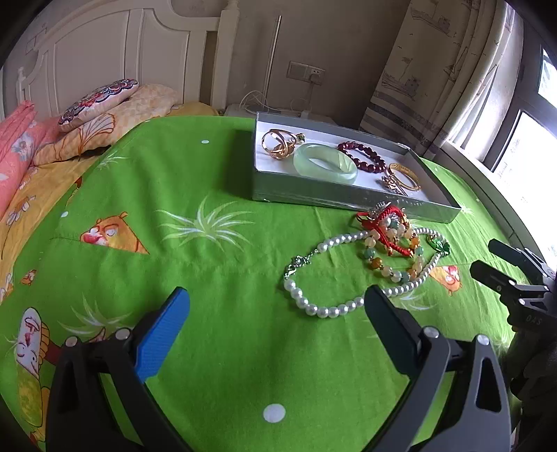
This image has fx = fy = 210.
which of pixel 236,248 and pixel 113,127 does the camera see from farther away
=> Pixel 113,127.
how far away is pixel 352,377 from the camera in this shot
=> Around 10.4cm.
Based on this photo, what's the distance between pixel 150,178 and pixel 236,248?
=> Roughly 12.5cm in a straight line.
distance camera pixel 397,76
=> Depth: 55.9cm.
